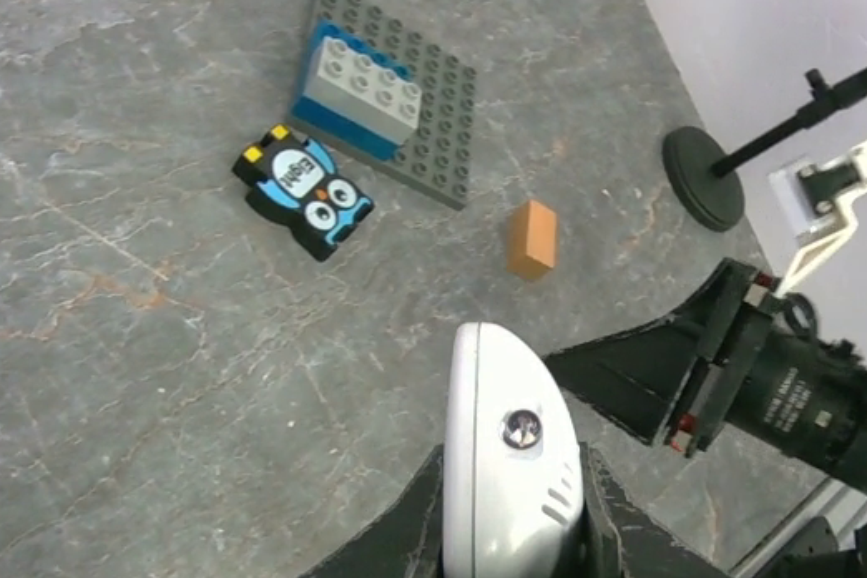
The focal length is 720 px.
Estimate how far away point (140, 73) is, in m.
0.38
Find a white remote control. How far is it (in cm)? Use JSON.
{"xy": [510, 409], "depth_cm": 10.6}
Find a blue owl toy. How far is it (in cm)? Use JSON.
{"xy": [301, 188], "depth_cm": 39.5}
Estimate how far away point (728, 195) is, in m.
0.74
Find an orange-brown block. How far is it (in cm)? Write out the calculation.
Location: (530, 241)
Edges: (532, 200), (532, 279)
Apparent size = 279 - 200 = 79 px
Real size: about 5.8 cm
Depth = focal length * real size / apparent size = 720 * 5.8 / 79 = 52.9 cm
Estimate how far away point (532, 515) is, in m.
0.10
